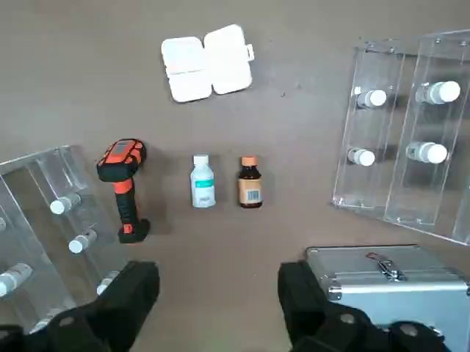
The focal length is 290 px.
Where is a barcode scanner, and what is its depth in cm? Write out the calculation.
Pixel: (124, 187)
Edges: (120, 139), (125, 243)
Size in pixels = √((125 − 120)² + (243 − 139)²) = 104 px
True size ≈ 20.0 cm
Distance = focal length × true size / size in pixels = 290 × 20.0 / 104 = 55.8 cm
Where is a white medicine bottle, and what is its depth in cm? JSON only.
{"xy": [201, 181], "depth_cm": 54.1}
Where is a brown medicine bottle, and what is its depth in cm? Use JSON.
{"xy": [250, 182], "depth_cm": 54.3}
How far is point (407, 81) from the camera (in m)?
0.540
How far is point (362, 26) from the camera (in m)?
0.523
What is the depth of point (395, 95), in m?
0.546
